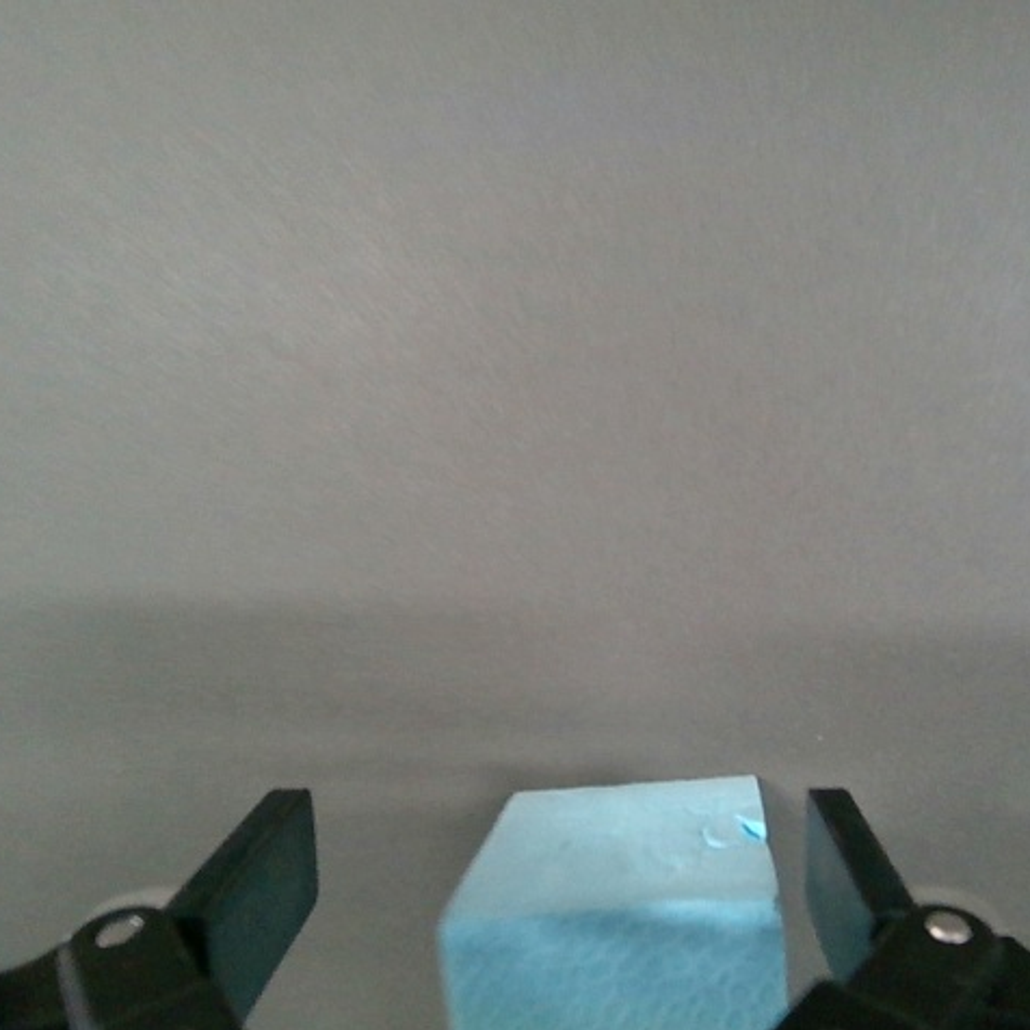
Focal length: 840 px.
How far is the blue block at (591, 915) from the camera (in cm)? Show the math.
Actual size ≈ 5.6 cm
Endpoints: (439, 924), (780, 905)
Size in pixels = √((780 − 439)² + (924 − 905)²) = 342 px
Depth = focal length × actual size / size in pixels = 840 × 5.6 / 342 = 13.8 cm
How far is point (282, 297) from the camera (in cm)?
19.6
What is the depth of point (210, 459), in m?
0.199
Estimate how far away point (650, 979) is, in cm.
13.4
